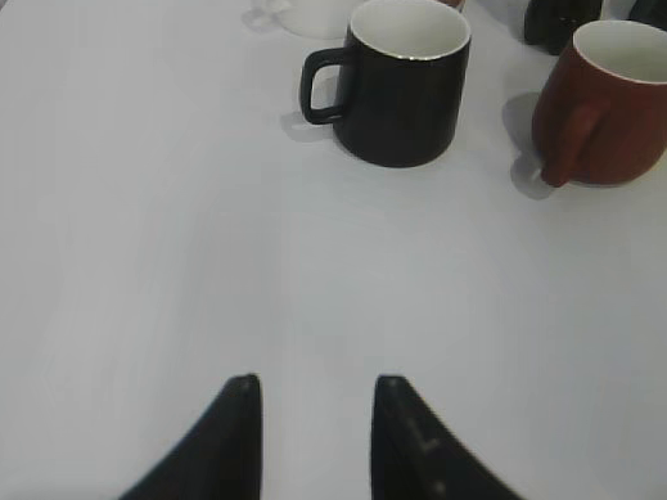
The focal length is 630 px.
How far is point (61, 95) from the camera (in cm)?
48.9
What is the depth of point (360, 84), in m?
0.413
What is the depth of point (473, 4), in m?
0.618
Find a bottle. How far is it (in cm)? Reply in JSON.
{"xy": [566, 3], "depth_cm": 52.7}
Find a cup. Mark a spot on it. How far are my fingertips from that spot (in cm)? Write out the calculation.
Where the fingertips would meet: at (314, 419), depth ≈ 12.0 cm
Cup: at (402, 118), depth ≈ 41.0 cm
Forward = object depth - fingertip depth = 41.0 - 12.0 = 29.0 cm
Right of the fingertips ≈ 6.3 cm
Down from the fingertips ≈ -11.8 cm
Distance = √(forward² + right² + down²) = √(29.0² + 6.3² + (-11.8)²) = 31.9 cm
